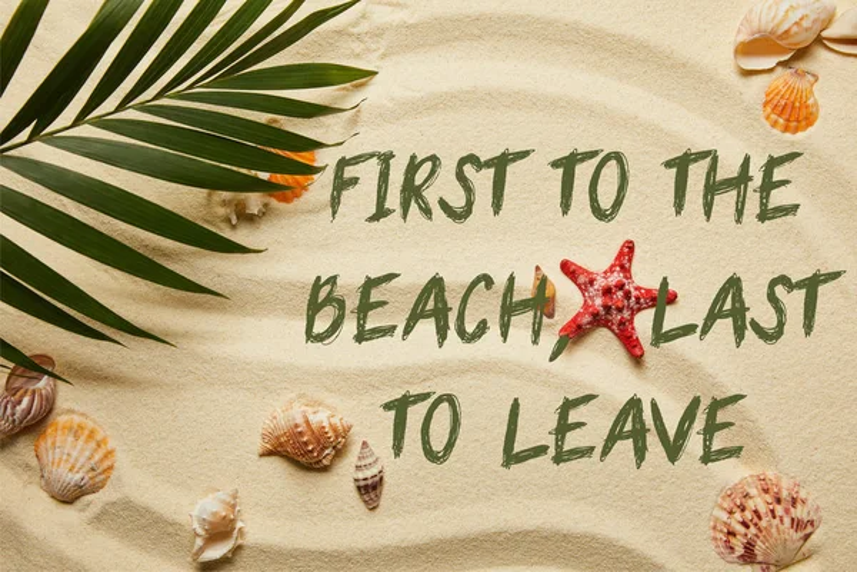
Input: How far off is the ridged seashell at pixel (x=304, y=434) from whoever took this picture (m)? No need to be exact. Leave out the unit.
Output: 0.93
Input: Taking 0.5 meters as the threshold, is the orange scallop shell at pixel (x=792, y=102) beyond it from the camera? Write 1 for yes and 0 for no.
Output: 1
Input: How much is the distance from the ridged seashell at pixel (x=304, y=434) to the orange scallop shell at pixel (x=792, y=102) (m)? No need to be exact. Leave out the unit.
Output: 0.41
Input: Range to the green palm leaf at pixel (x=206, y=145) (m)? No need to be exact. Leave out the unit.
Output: 0.91
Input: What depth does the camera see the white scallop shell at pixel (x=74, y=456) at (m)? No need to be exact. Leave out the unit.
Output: 0.94
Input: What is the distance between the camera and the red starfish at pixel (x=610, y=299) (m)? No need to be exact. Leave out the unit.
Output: 0.94
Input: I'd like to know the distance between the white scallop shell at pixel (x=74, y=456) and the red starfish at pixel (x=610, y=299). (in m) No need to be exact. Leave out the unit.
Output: 0.38
